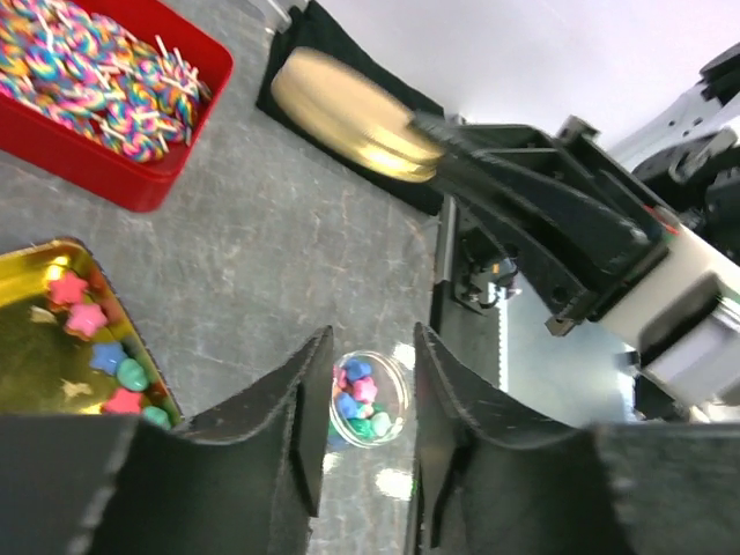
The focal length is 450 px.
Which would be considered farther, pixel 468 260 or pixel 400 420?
pixel 468 260

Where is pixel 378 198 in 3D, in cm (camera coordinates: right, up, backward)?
(0.2, 10.7, -59.9)

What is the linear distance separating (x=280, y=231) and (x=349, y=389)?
17.9 centimetres

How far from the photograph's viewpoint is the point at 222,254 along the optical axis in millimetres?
422

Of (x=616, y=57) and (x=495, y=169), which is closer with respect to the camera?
(x=495, y=169)

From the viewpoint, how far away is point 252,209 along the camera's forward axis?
46.4 cm

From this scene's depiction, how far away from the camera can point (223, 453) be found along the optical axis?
0.145 feet

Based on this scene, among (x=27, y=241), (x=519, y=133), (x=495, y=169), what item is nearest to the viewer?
(x=495, y=169)

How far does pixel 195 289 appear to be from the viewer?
0.393m

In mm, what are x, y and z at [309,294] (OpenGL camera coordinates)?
(-70, -16, -468)

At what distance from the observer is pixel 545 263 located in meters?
0.215

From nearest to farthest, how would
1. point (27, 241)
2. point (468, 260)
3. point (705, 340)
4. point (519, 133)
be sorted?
1. point (705, 340)
2. point (519, 133)
3. point (27, 241)
4. point (468, 260)

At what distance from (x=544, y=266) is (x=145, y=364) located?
26.5 centimetres

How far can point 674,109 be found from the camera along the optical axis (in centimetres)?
47.2

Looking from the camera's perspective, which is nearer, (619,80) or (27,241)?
(27,241)

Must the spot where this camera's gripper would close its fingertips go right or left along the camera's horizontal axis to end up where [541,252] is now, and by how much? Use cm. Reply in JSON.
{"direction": "right", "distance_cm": 8.0}

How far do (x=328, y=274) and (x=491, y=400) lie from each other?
1.369 feet

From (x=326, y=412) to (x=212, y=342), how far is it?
0.962ft

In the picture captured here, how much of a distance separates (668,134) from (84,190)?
0.558 m

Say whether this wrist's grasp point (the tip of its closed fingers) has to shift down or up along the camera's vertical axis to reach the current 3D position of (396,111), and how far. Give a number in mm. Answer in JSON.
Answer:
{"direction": "up", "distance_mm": 97}

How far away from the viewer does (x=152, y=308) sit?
36.3 centimetres

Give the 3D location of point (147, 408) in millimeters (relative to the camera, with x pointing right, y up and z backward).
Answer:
(-160, -91, -313)

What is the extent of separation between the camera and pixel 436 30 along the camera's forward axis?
0.709 meters

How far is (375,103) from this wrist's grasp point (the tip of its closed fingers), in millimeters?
108

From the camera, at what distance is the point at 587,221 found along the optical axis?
19.7 cm

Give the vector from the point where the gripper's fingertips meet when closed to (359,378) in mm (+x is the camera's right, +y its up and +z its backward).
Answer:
(-14, -71, -259)

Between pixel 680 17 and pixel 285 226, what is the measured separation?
64.7 centimetres
